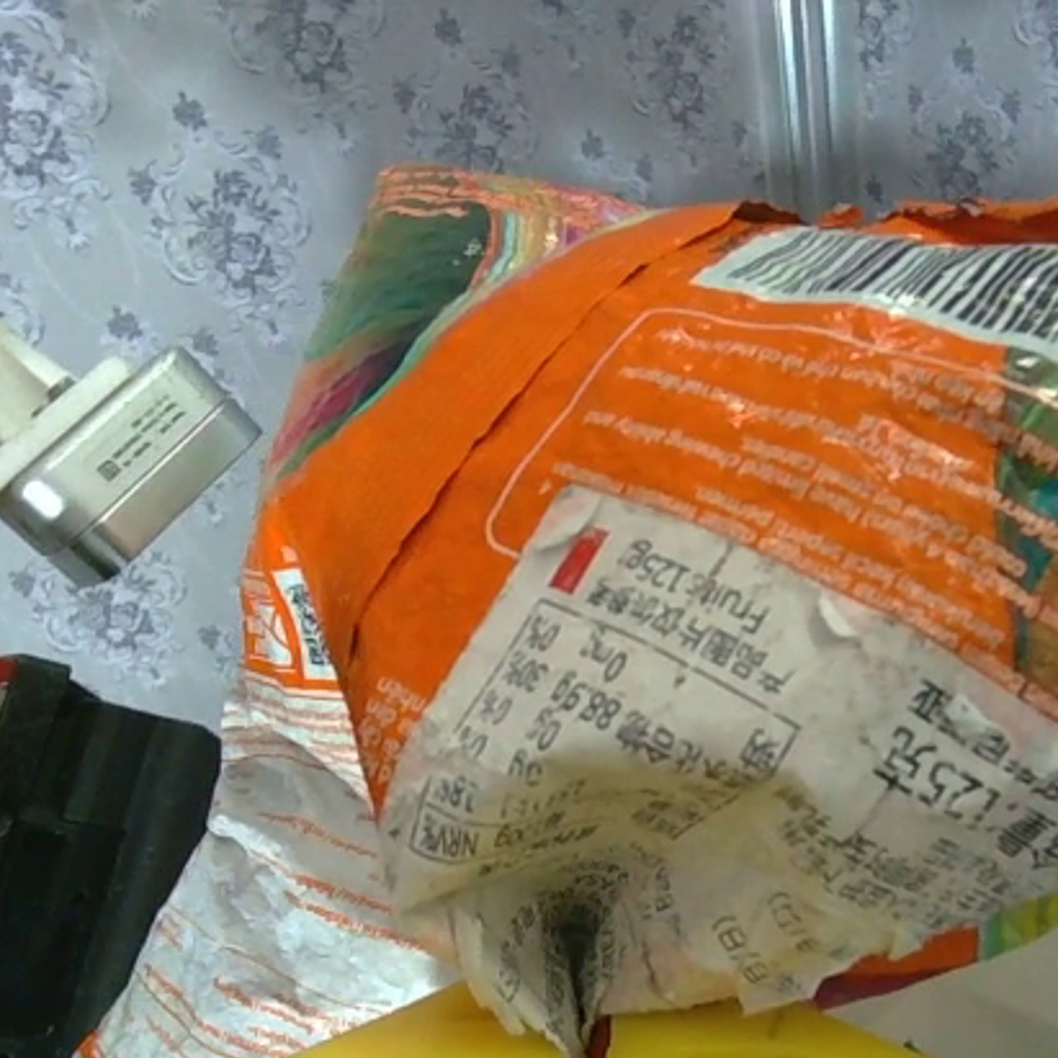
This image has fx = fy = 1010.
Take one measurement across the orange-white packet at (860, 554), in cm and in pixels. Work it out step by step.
True size ≈ 6.1 cm
Edges: (791, 214), (944, 968)
Size in the image = √((944 − 791)² + (968 − 214)²) = 769 px
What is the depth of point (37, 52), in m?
0.36
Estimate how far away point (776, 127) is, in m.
0.52
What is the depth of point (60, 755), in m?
0.17
